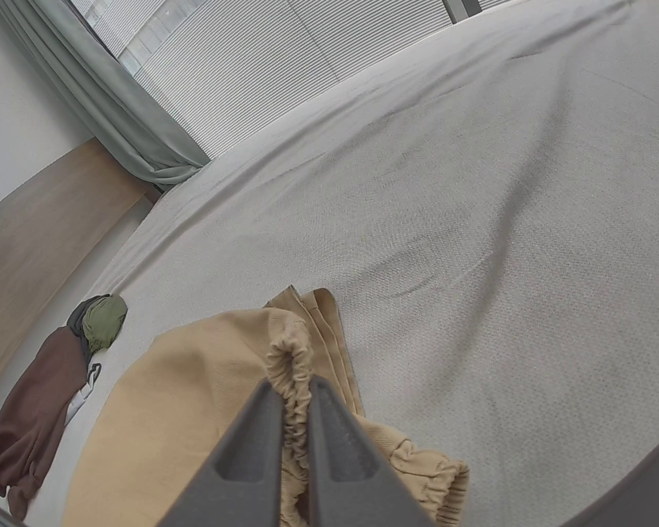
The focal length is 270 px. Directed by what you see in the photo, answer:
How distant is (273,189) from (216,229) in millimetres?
121

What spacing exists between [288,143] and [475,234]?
48.4 centimetres

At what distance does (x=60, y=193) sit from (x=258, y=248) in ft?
3.60

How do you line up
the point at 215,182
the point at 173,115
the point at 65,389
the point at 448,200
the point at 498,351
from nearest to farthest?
the point at 498,351
the point at 448,200
the point at 65,389
the point at 215,182
the point at 173,115

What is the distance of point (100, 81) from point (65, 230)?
0.67 m

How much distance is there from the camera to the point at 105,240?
930 mm

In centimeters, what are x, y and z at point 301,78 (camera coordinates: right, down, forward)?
(-10.0, -77.2, 97.9)

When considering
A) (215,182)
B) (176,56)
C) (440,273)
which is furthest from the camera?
(176,56)

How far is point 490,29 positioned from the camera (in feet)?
1.51

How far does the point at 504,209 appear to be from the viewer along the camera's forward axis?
0.17 metres

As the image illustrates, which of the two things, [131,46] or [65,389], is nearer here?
[65,389]

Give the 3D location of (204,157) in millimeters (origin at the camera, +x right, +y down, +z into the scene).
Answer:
(-602, -510, 1160)

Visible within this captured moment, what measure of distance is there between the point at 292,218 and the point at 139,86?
47.18 inches

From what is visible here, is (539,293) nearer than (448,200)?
Yes

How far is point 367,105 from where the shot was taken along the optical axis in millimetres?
472

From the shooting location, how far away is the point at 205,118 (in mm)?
1073

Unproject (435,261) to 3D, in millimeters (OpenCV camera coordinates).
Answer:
(69, -1, 173)

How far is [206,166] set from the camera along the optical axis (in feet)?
3.60

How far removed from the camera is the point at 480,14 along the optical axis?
63.9 cm

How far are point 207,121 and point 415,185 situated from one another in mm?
1220

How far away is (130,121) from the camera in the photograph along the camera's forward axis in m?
0.90

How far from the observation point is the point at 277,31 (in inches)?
33.11
